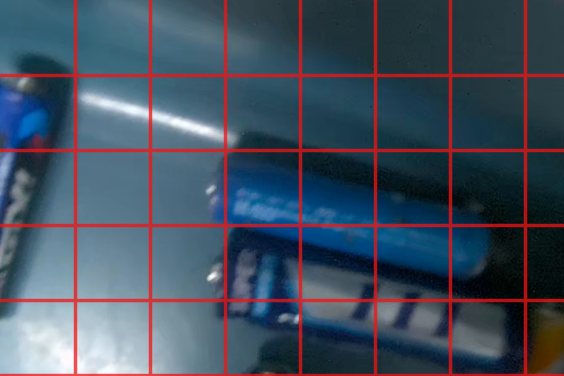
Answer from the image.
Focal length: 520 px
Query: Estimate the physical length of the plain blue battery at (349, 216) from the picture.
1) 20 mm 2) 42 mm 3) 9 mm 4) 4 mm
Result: 2
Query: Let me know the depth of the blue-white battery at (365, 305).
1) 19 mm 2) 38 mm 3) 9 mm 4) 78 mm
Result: 4
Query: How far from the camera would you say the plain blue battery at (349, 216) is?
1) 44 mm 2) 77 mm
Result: 2
